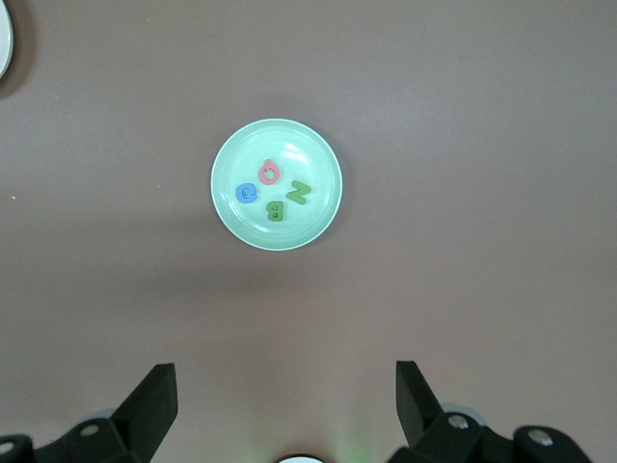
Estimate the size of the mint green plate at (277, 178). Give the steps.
True span ≈ 19.9 cm
Opposite edges: (276, 119), (276, 250)
Span in pixels = 250 - 119 = 131 px
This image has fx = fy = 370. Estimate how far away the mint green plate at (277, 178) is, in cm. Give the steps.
Depth = focal length × true span / span in pixels = 370 × 19.9 / 131 = 56.2 cm
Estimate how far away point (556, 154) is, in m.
0.57
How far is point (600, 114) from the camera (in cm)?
56.0
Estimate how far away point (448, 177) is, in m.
0.58
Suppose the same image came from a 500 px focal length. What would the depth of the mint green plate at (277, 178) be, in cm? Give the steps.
Depth = focal length × true span / span in pixels = 500 × 19.9 / 131 = 76.0 cm
